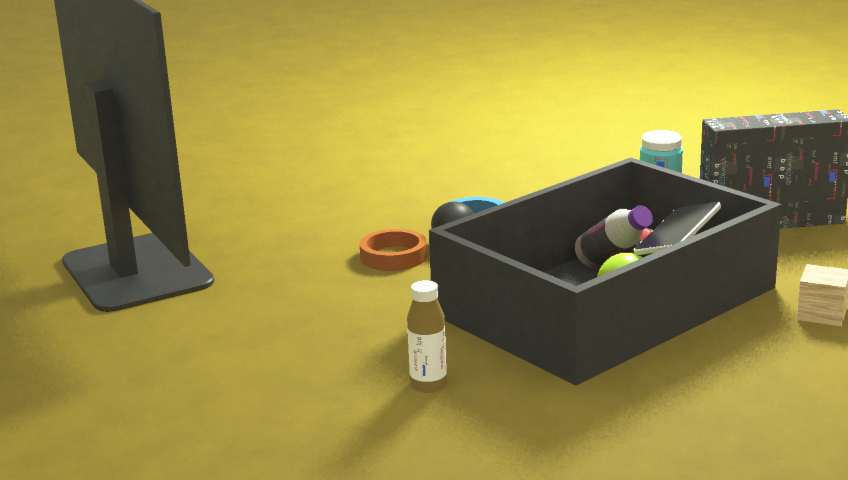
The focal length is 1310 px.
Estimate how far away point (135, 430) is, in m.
1.477
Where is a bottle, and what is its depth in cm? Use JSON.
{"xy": [426, 339], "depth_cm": 150.2}
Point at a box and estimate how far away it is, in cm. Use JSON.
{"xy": [783, 162], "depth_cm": 189.1}
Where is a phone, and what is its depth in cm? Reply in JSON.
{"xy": [677, 227], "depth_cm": 169.9}
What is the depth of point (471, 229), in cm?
170.2
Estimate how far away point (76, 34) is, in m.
1.869
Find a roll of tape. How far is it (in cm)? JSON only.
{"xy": [393, 258], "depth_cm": 184.1}
